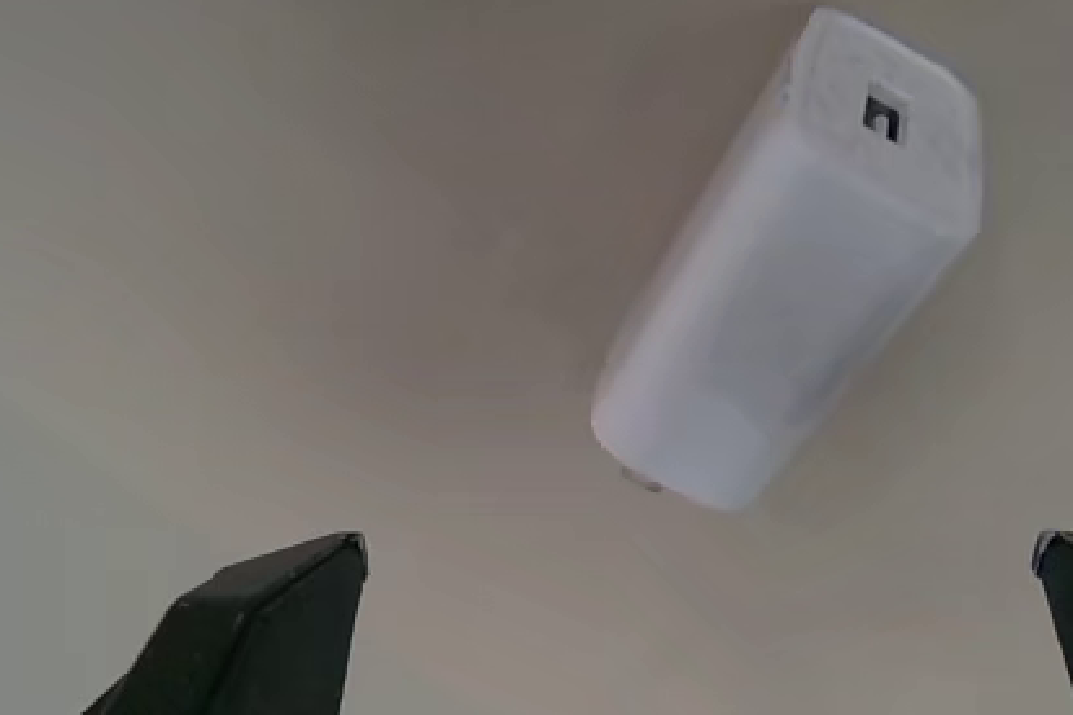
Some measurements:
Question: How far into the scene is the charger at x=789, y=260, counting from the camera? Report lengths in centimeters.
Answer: around 11.5 centimetres

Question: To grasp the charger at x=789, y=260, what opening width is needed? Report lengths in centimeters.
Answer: around 2.7 centimetres

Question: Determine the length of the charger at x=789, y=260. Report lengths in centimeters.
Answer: around 6.2 centimetres

